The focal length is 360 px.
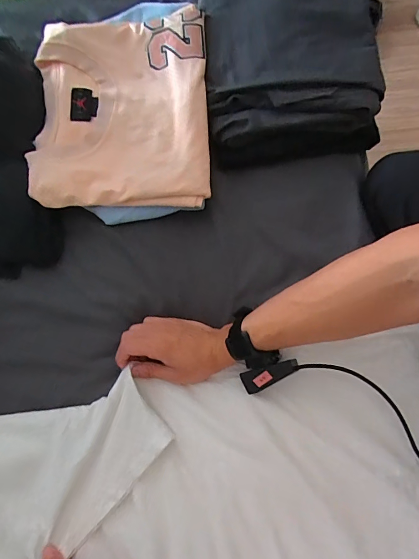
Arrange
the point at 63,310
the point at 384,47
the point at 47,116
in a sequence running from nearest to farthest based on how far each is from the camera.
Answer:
the point at 63,310, the point at 47,116, the point at 384,47

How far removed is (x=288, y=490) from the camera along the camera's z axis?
0.437 meters

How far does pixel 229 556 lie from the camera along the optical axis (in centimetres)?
41.1

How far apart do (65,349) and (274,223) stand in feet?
1.107

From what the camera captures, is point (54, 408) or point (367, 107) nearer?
point (54, 408)

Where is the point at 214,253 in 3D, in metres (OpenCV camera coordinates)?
(0.008, -0.038, 0.533)

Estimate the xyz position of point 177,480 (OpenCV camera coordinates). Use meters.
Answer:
(-0.039, 0.244, 0.438)

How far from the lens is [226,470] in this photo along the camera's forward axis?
1.460ft

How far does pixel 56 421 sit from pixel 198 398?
0.179 m

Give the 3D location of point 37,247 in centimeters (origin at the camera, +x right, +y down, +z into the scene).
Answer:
(-24.3, -4.5, 51.3)

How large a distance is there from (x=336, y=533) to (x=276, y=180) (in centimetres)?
46.0

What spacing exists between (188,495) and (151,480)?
4.8 cm

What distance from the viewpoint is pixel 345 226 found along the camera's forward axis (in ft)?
1.684

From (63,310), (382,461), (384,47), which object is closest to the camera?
(382,461)

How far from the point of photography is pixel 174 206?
0.530m

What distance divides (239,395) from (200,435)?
2.77 inches

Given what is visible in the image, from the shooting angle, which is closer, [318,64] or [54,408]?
[54,408]

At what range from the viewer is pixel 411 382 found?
0.476 m

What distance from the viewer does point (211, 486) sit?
0.439m

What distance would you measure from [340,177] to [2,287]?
0.513 metres

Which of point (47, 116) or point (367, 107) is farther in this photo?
point (47, 116)

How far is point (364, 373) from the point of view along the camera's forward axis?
47.4cm

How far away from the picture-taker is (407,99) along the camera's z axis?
1.109 meters
